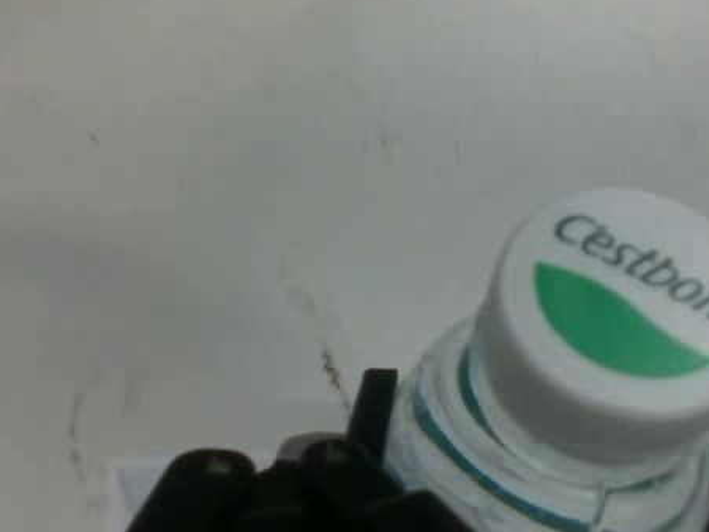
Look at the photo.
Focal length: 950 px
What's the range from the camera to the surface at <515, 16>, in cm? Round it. 57 centimetres
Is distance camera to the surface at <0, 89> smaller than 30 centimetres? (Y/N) N
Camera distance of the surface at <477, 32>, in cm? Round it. 56 centimetres
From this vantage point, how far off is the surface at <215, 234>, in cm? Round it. 48 centimetres
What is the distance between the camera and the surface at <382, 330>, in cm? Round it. 46 centimetres
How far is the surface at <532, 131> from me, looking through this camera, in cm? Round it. 52 centimetres
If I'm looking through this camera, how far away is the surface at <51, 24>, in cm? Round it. 56 centimetres
